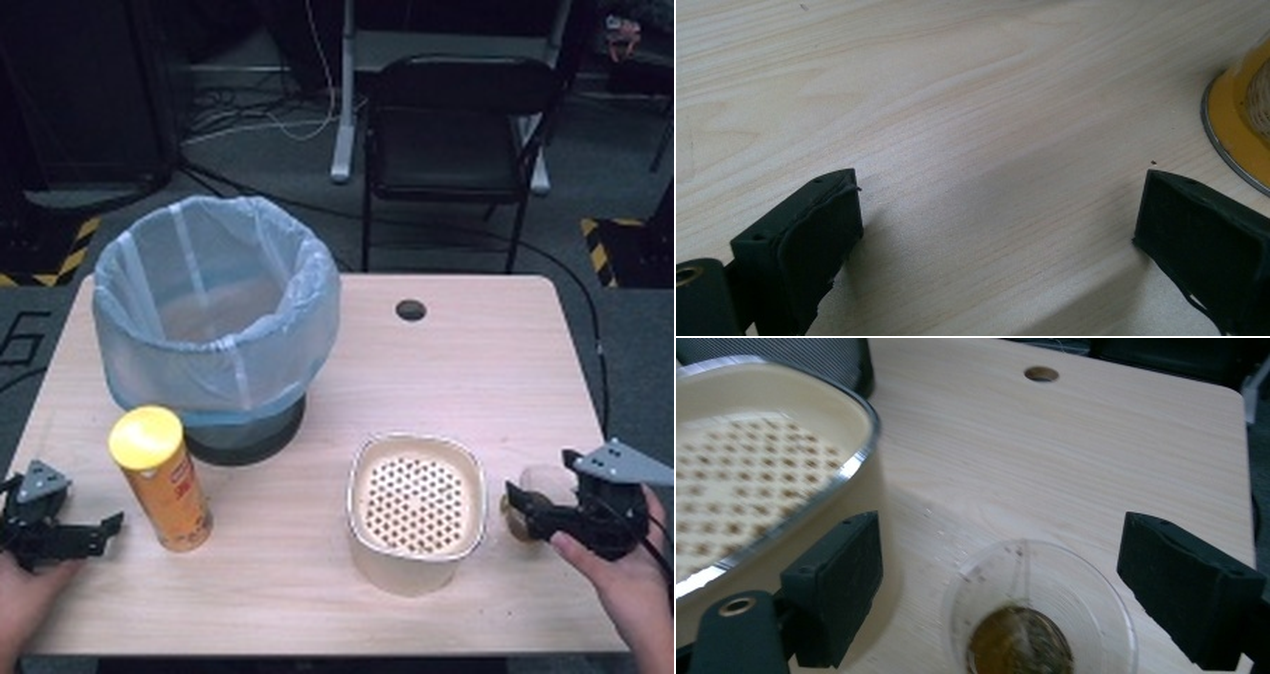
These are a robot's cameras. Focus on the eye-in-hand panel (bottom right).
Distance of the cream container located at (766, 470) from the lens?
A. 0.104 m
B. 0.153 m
B.

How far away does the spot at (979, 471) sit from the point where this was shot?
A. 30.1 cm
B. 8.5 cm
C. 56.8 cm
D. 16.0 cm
A.

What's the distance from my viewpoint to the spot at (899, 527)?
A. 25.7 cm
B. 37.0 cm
A.

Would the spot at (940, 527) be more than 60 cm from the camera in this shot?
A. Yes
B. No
B.

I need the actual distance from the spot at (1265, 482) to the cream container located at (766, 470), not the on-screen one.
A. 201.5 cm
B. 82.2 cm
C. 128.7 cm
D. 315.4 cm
C.

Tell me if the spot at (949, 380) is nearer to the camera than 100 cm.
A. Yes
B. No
A.

